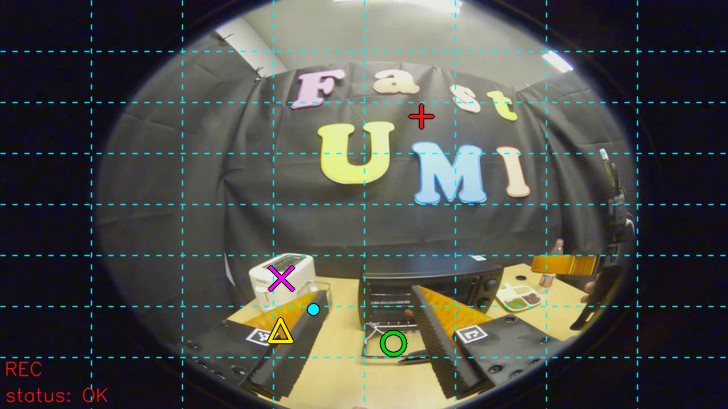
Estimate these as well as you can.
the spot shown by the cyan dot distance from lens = 4 in
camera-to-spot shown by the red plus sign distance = 32 in
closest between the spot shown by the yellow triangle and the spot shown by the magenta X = the spot shown by the yellow triangle
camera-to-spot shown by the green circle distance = 14 in
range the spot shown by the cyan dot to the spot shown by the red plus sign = 40 in
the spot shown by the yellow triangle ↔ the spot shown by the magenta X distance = 17 in
